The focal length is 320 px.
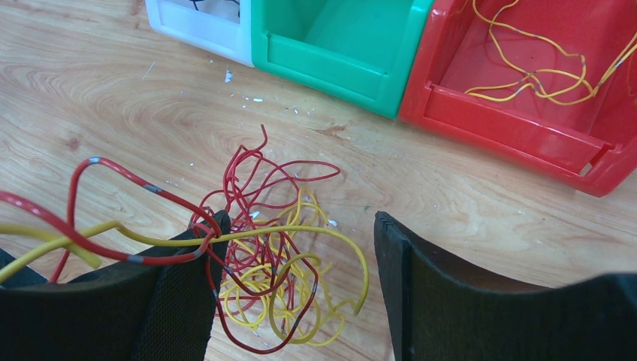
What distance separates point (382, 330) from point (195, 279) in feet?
0.456

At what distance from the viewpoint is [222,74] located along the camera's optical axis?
294 mm

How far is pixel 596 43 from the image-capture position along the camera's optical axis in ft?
0.710

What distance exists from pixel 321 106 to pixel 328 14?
8.7 centimetres

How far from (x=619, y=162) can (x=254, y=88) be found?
248 millimetres

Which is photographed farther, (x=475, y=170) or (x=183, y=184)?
(x=183, y=184)

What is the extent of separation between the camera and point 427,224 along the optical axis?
213 mm

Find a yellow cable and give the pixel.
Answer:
[537, 79]

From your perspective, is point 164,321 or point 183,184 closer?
point 164,321

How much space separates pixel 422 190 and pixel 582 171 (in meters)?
0.086

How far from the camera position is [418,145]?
230mm

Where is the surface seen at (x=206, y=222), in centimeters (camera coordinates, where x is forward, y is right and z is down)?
(12.8, -4.3, 1.7)

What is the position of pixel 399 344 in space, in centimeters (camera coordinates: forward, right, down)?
(11.1, 2.9, 5.8)

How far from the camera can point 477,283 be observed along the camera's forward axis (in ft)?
0.228

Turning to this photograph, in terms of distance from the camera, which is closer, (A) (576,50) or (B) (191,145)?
(A) (576,50)

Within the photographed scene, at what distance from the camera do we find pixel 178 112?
0.968ft

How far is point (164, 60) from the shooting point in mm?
319

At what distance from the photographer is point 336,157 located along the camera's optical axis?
24.3 centimetres
